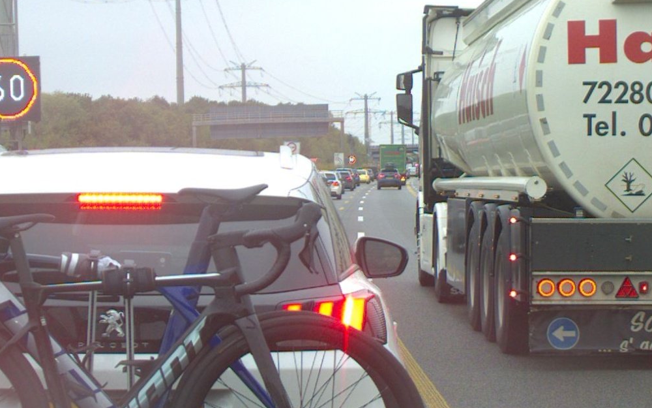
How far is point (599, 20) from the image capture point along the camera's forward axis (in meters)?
16.2

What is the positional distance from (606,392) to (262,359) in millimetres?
10067

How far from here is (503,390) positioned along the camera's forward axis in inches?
606

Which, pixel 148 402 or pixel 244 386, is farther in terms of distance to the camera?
pixel 148 402

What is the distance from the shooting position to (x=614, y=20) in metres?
16.1

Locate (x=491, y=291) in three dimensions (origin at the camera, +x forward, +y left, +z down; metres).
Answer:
(20.86, -1.54, 0.81)

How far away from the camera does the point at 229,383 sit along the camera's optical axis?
5708 mm

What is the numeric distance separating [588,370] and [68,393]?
10.9 meters

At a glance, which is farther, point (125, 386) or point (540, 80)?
point (540, 80)

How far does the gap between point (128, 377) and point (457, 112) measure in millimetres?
20241

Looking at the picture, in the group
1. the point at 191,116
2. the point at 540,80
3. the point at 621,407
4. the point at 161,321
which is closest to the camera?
the point at 191,116

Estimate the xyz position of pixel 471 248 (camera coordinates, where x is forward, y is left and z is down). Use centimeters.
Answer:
(2430, -157, 48)

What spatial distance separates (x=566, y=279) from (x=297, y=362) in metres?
10.3

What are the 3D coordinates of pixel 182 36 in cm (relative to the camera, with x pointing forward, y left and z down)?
(579, 37, -43)

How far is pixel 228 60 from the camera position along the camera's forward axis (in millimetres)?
5737

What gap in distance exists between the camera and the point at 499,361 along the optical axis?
17.7 m

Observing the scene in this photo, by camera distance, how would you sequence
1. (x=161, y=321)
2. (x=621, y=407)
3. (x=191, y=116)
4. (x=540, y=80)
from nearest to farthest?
(x=191, y=116)
(x=161, y=321)
(x=621, y=407)
(x=540, y=80)

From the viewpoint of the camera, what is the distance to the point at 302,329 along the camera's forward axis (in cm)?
635

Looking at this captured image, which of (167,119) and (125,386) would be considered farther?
(125,386)

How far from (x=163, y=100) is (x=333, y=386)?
44.4 inches

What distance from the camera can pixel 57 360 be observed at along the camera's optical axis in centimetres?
597

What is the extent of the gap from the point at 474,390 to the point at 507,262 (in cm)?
426

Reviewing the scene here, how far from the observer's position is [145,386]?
20.6 feet
